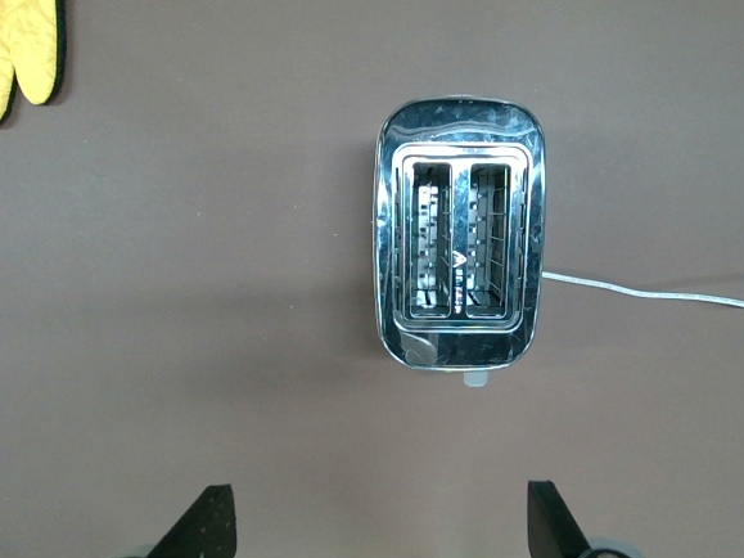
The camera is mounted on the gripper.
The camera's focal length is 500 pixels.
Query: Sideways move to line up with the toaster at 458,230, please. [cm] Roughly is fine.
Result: That's 5 cm to the right.
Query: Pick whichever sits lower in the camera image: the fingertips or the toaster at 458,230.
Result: In the camera image, the fingertips appear lower than the toaster at 458,230.
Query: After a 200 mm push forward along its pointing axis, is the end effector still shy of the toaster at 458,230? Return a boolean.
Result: True
